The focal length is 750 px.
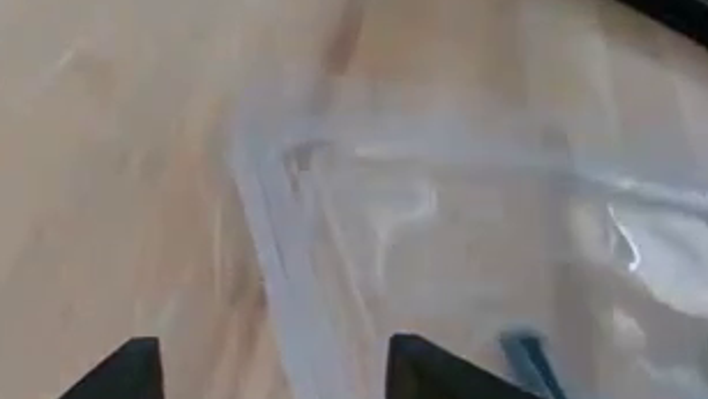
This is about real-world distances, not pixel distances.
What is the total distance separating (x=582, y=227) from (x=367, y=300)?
0.116m

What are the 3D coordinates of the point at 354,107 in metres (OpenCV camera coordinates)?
(-0.001, -0.034, 0.285)

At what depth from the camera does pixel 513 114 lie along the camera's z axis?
33.7cm

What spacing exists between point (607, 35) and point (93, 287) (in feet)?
1.123

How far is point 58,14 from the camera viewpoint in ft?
0.781

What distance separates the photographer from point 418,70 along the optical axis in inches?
12.74

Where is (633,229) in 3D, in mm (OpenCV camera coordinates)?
(108, 13, 322)

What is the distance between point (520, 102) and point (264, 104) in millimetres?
133

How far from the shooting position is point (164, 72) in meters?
0.245

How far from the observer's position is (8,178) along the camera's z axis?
186 millimetres

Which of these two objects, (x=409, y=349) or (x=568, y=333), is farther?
(x=568, y=333)

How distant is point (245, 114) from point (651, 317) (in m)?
0.162

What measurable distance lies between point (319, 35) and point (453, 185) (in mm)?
80

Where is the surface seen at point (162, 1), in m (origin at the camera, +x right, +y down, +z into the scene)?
(-0.070, -0.072, 0.270)

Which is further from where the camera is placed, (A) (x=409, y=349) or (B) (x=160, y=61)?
(B) (x=160, y=61)

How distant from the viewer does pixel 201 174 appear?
224 millimetres

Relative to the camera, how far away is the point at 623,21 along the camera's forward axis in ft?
1.521

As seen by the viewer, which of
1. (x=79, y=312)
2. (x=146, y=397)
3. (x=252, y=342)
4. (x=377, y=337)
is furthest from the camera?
(x=377, y=337)

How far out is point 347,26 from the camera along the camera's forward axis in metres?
0.320

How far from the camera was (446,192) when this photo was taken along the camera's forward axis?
278 mm

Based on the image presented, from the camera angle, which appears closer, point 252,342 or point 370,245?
point 252,342

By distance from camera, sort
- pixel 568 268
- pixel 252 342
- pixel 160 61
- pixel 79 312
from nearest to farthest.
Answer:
pixel 79 312 < pixel 252 342 < pixel 160 61 < pixel 568 268

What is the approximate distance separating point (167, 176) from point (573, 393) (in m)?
0.140
